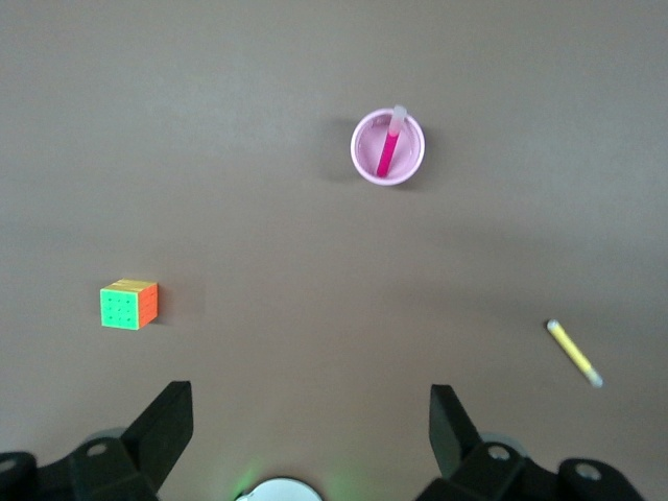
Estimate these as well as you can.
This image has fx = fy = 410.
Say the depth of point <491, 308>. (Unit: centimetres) Around 62.6 centimetres.
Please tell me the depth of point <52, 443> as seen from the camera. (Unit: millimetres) Around 743 millimetres.
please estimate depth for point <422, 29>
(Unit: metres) Around 0.550 metres.
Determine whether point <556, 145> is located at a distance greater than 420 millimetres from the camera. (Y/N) Y.
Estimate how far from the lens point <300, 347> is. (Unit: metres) Around 0.664 metres.
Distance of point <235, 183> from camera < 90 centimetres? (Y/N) Y.
